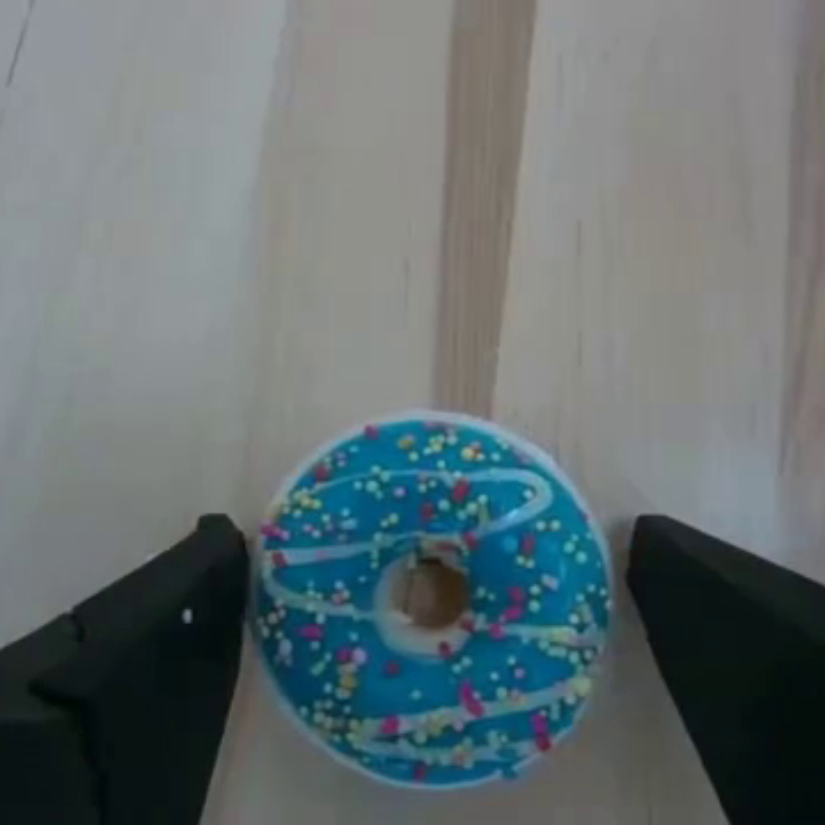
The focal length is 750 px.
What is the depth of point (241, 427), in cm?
11.8
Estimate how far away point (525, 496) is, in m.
0.096
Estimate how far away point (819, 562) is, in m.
0.109
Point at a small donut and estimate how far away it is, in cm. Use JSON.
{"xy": [429, 610], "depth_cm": 10.0}
